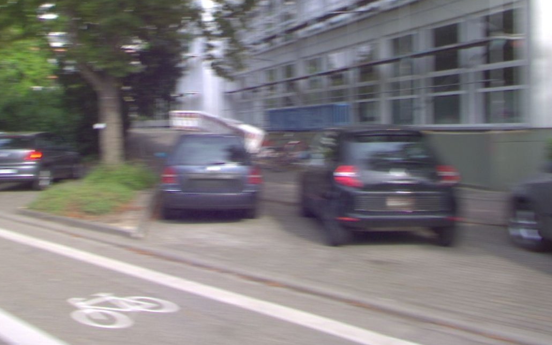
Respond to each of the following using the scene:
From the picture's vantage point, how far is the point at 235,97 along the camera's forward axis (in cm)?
2899

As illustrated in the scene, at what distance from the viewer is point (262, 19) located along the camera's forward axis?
24328mm

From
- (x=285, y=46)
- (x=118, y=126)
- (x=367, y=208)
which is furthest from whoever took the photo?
(x=285, y=46)

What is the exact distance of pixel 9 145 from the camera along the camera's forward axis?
1361cm

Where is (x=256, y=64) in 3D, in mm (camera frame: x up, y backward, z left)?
(5261, -26461, 1000)

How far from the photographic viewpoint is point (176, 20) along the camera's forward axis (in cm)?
1638

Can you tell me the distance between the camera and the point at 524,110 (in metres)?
13.1

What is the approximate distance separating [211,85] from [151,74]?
33.0 ft

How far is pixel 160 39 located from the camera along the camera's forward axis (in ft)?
53.2

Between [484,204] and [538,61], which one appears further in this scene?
[538,61]

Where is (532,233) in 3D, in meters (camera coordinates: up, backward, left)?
(-0.70, -6.94, -3.09)

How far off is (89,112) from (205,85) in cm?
888

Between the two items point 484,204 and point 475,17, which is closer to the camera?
point 484,204

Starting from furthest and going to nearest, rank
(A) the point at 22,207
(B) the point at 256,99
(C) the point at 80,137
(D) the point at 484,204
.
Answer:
(B) the point at 256,99 > (C) the point at 80,137 > (D) the point at 484,204 > (A) the point at 22,207

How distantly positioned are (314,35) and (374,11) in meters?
4.13

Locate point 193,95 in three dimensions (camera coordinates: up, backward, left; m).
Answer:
(4.37, -30.70, 4.91)

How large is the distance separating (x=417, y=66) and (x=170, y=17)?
7743 millimetres

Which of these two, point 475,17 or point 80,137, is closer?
point 475,17

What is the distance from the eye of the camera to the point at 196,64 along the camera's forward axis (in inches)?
1178

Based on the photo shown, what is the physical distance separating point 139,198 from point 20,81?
36284 millimetres

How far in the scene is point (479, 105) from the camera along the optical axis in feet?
47.3

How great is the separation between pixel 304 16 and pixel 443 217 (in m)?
16.9

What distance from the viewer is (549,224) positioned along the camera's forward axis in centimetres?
658
